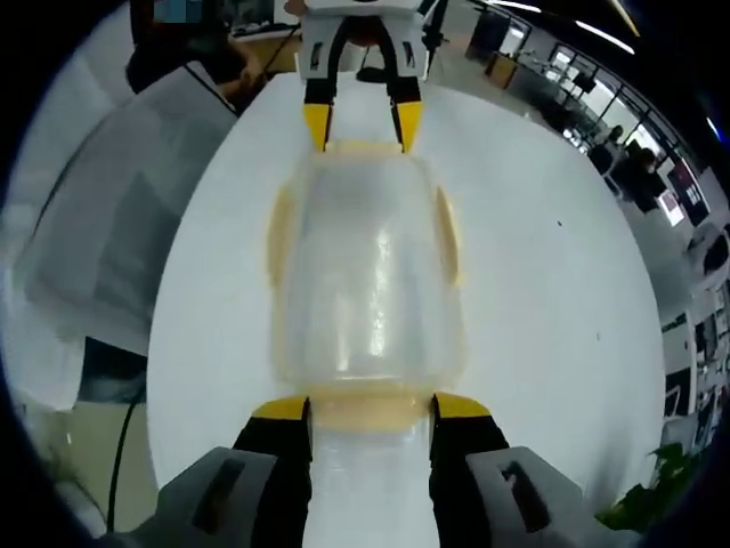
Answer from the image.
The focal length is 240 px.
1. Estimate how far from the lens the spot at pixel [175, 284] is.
Around 8.0 in.
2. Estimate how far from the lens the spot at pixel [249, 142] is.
Around 11.9 in.
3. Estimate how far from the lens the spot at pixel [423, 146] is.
Around 13.4 in.
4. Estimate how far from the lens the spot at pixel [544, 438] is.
Around 7.2 in.
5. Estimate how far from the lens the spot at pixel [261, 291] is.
Around 8.5 in.
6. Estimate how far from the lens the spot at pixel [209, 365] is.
Around 7.1 in.
